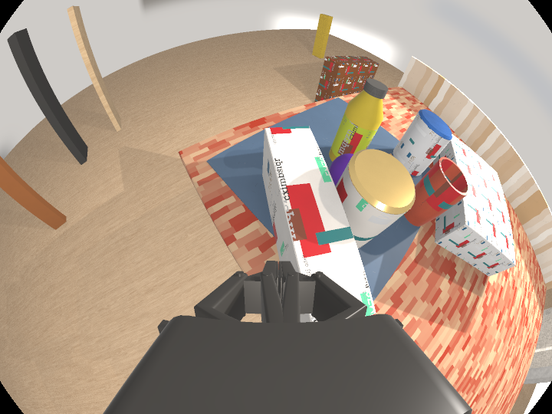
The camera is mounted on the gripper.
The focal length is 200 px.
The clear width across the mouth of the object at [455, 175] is 2.2 inches.
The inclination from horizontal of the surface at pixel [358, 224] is 90°.
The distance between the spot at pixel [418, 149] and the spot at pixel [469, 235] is 6.4 inches.
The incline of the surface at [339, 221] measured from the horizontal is 0°.
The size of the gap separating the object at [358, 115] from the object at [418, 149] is 3.3 inches.
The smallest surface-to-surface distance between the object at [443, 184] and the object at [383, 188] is 2.8 inches.
